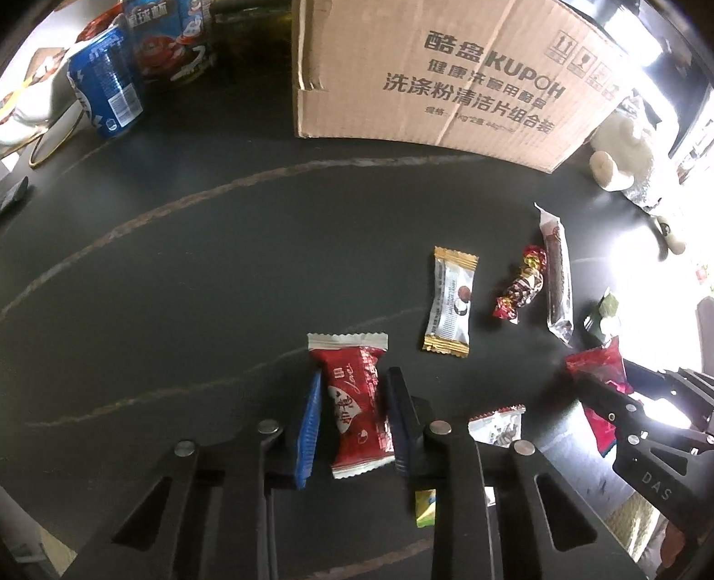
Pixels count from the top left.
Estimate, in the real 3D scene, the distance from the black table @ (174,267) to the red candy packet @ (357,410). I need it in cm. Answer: about 12.6 centimetres
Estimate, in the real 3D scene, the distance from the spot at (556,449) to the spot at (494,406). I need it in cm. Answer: about 7.1 centimetres
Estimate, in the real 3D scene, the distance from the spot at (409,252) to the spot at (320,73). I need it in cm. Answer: about 12.0 centimetres
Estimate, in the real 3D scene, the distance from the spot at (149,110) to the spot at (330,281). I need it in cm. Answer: about 26.5 centimetres
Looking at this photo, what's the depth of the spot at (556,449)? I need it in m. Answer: about 0.132 metres
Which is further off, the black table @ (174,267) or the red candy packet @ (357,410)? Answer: the black table
